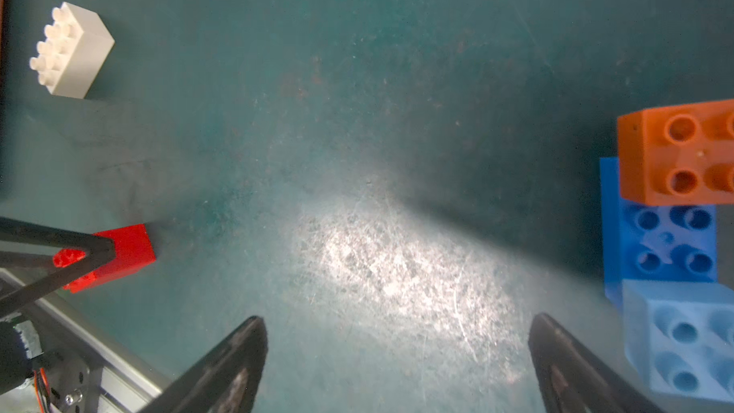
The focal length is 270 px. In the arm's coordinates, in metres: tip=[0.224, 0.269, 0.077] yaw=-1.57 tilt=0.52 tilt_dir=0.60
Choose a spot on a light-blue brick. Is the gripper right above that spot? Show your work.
Light-blue brick: pixel (701, 344)
Where the gripper would land: (425, 268)
Error right in the picture ≈ 0.104 m
Error up in the picture ≈ 0.000 m
Picture right, in the arm's axes = (cos(yaw), sin(yaw)) = (cos(-1.57), sin(-1.57)) = (0.001, -1.000)
Picture up, in the arm's axes = (-sin(yaw), cos(yaw)) = (1.000, 0.001)
Move = error right · picture right + error up · picture up = 0.104 · (0.001, -1.000) + 0.000 · (1.000, 0.001) = (0.000, -0.104) m
Target = tip + move = (0.224, 0.269) + (0.000, -0.104) = (0.224, 0.165) m
Length of the move = √(0.000² + (-0.104)²) = 0.104 m
Lined up (within 0.02 m)? 0.104 ≥ 0.02, so no
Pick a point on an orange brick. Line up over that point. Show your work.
Orange brick: pixel (693, 152)
Where the gripper would land: (425, 268)
Error right in the picture ≈ 0.098 m
Error up in the picture ≈ 0.061 m
Picture right, in the arm's axes = (cos(yaw), sin(yaw)) = (cos(-1.57), sin(-1.57)) = (0.001, -1.000)
Picture up, in the arm's axes = (-sin(yaw), cos(yaw)) = (1.000, 0.001)
Move = error right · picture right + error up · picture up = 0.098 · (0.001, -1.000) + 0.061 · (1.000, 0.001) = (0.061, -0.098) m
Target = tip + move = (0.224, 0.269) + (0.061, -0.098) = (0.285, 0.171) m
Length of the move = √(0.061² + (-0.098)²) = 0.115 m
Already lined up (within 0.02 m)? 0.115 ≥ 0.02, so no
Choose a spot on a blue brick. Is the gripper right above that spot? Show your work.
Blue brick: pixel (663, 244)
Where the gripper would land: (425, 268)
Error right in the picture ≈ 0.101 m
Error up in the picture ≈ 0.028 m
Picture right, in the arm's axes = (cos(yaw), sin(yaw)) = (cos(-1.57), sin(-1.57)) = (0.001, -1.000)
Picture up, in the arm's axes = (-sin(yaw), cos(yaw)) = (1.000, 0.001)
Move = error right · picture right + error up · picture up = 0.101 · (0.001, -1.000) + 0.028 · (1.000, 0.001) = (0.028, -0.101) m
Target = tip + move = (0.224, 0.269) + (0.028, -0.101) = (0.252, 0.168) m
Length of the move = √(0.028² + (-0.101)²) = 0.105 m
Lined up (within 0.02 m)? 0.105 ≥ 0.02, so no
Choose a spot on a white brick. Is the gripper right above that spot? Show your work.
White brick: pixel (73, 52)
Where the gripper would land: (425, 268)
Error right in the picture ≈ -0.287 m
Error up in the picture ≈ 0.141 m
Picture right, in the arm's axes = (cos(yaw), sin(yaw)) = (cos(-1.57), sin(-1.57)) = (0.001, -1.000)
Picture up, in the arm's axes = (-sin(yaw), cos(yaw)) = (1.000, 0.001)
Move = error right · picture right + error up · picture up = -0.287 · (0.001, -1.000) + 0.141 · (1.000, 0.001) = (0.141, 0.287) m
Target = tip + move = (0.224, 0.269) + (0.141, 0.287) = (0.365, 0.556) m
Length of the move = √(0.141² + 0.287²) = 0.320 m
Lined up (within 0.02 m)? 0.320 ≥ 0.02, so no
